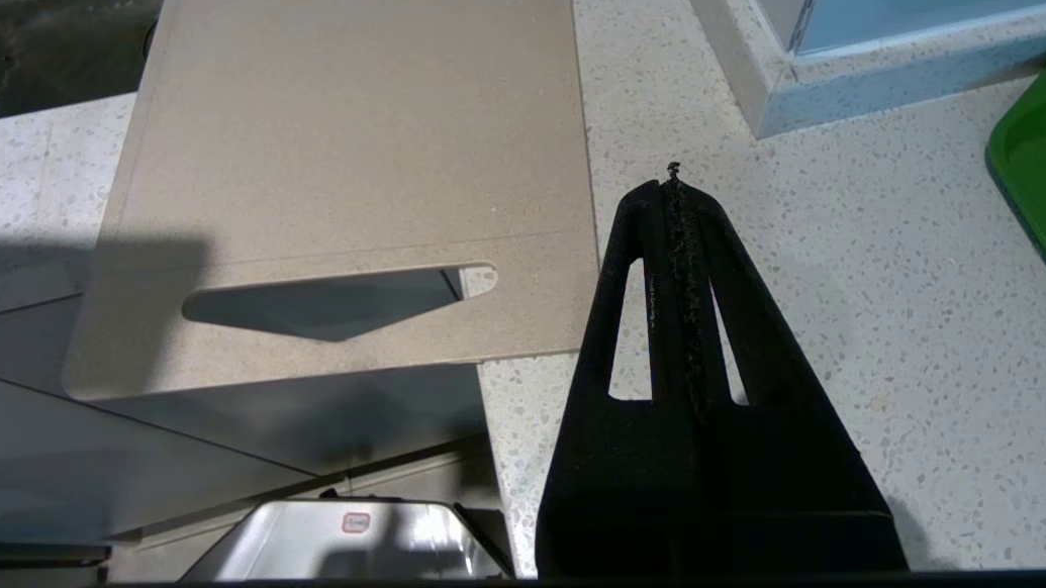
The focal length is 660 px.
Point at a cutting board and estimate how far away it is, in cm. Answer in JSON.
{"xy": [354, 144], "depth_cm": 36.1}
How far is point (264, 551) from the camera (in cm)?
79.3
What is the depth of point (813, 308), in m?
0.30
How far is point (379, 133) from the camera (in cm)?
36.3
